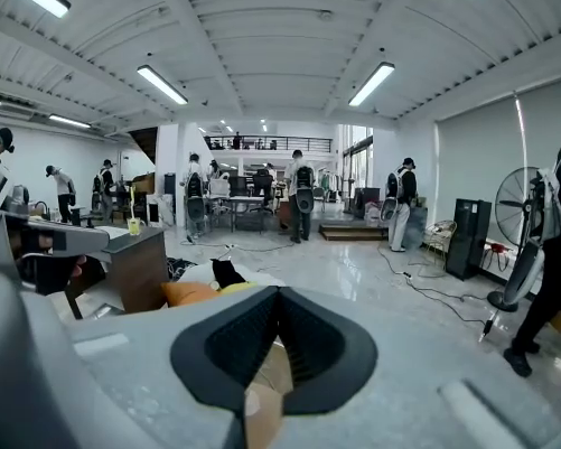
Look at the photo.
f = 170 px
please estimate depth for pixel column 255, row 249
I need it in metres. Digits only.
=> 2.779
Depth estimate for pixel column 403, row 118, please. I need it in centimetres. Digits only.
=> 291.9
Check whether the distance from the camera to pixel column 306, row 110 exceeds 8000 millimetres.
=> No.
